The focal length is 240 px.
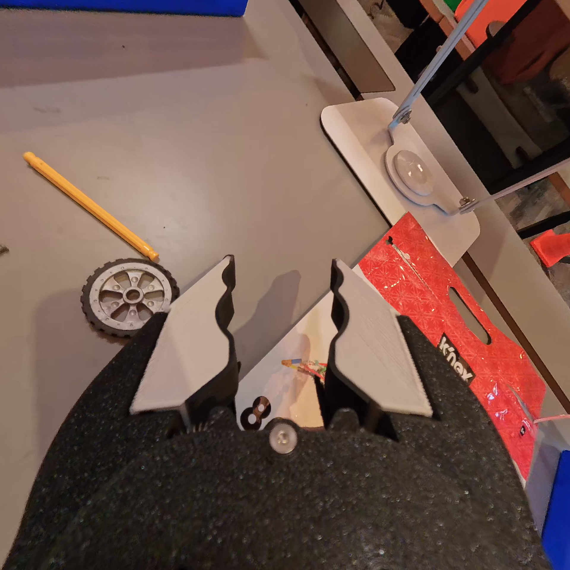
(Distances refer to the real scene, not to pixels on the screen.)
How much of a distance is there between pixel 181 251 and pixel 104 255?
41 millimetres

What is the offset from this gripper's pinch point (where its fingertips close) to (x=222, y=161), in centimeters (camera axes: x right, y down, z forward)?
(-5.1, -8.4, 4.0)

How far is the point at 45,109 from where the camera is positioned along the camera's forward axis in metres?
0.149

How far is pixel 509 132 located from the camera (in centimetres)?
91.2

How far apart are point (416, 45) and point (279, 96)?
1809 millimetres

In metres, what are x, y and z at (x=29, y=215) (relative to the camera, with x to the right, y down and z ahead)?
(-0.138, -0.037, 0.130)

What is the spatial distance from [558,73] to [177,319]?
1329mm

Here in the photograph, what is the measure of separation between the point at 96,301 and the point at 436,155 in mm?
433

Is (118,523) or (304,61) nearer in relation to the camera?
(118,523)

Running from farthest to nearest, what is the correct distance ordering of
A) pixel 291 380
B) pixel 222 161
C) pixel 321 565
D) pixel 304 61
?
pixel 304 61, pixel 222 161, pixel 291 380, pixel 321 565

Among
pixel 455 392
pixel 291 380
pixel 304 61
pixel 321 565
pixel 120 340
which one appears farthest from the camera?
pixel 304 61

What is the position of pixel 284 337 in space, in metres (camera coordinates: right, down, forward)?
(0.000, 0.036, 0.165)

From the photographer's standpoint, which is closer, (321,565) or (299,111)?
(321,565)

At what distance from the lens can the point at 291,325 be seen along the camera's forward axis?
0.569 feet

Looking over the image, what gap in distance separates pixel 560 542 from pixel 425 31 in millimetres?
1910

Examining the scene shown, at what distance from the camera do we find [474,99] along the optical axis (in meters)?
0.936

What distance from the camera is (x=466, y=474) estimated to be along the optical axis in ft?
0.162

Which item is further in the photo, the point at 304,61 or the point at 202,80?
the point at 304,61

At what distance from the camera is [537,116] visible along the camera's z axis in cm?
84.7

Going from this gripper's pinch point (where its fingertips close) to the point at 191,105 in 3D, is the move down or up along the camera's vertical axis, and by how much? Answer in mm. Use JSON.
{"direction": "up", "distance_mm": 133}

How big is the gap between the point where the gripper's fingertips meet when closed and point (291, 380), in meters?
0.078

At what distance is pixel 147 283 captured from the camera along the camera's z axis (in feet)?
0.467

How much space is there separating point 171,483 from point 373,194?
0.892 ft

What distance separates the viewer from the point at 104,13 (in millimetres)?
189

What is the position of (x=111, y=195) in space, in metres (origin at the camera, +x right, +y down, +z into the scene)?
(-0.109, -0.056, 0.150)

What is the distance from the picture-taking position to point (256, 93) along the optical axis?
0.232 metres

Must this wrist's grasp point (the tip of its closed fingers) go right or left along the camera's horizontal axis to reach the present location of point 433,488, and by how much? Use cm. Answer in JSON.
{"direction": "right", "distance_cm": 2.7}
